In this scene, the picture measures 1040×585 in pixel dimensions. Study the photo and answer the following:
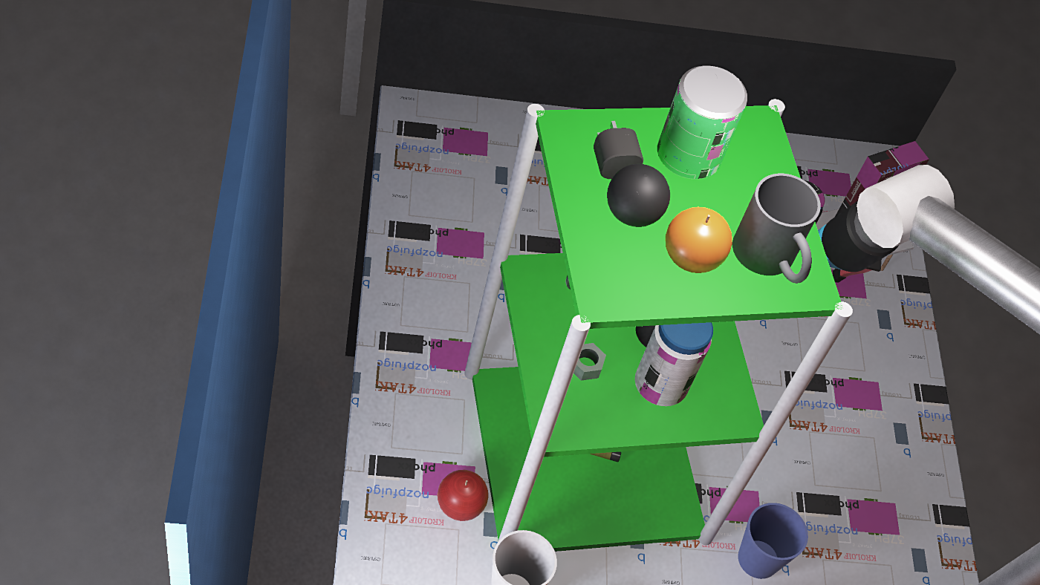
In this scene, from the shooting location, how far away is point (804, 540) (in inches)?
76.89

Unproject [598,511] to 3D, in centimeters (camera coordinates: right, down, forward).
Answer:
(10.6, 29.7, 201.4)

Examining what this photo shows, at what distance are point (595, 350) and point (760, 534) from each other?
0.419 m

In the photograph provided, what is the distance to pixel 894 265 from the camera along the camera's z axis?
2.353m

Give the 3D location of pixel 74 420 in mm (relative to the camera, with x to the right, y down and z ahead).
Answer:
(-873, 251, 2907)

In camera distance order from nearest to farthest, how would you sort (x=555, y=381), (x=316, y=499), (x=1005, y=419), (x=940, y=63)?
(x=555, y=381), (x=940, y=63), (x=316, y=499), (x=1005, y=419)

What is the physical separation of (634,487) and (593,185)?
0.589 meters

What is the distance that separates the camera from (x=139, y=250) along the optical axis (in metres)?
3.151

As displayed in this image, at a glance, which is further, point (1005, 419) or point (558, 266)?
point (1005, 419)

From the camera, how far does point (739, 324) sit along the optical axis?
2241mm

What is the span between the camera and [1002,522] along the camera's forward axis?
3102 mm

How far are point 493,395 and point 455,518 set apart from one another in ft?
0.684

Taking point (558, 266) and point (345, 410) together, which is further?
point (345, 410)

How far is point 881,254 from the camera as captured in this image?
1.727 metres

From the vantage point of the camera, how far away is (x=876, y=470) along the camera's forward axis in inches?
83.99

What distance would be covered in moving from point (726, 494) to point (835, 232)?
0.382 metres

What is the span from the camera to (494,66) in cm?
235.8
